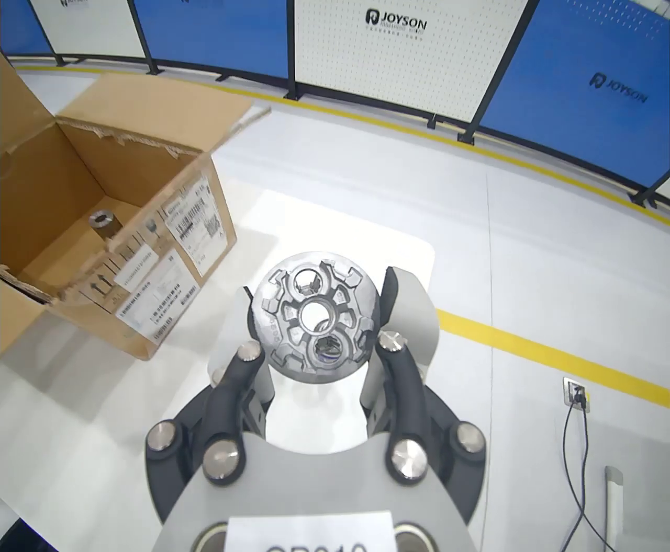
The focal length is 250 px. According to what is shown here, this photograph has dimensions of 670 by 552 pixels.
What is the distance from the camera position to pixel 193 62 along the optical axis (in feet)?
7.016

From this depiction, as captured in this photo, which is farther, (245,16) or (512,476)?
(245,16)

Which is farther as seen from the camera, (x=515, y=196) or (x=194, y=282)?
(x=515, y=196)

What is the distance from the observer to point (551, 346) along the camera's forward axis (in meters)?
1.026

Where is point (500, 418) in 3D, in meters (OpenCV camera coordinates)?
(0.635, 0.493, 0.873)

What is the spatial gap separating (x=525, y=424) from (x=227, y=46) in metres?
3.118

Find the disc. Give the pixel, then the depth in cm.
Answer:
(273,327), 10.5 cm

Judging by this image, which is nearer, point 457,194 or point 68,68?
point 457,194

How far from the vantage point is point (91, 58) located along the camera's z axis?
7.417ft

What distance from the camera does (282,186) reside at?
1469mm

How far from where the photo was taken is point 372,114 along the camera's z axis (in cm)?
203.0

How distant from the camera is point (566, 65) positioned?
1.352 metres

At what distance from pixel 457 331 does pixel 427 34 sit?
1926 millimetres

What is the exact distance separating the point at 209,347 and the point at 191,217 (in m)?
0.174

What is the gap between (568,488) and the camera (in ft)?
2.479

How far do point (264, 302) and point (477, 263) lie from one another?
1398 mm

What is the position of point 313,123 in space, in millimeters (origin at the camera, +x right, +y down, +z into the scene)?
(-83, -1224, 1903)

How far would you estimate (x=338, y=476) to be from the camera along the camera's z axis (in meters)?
0.057
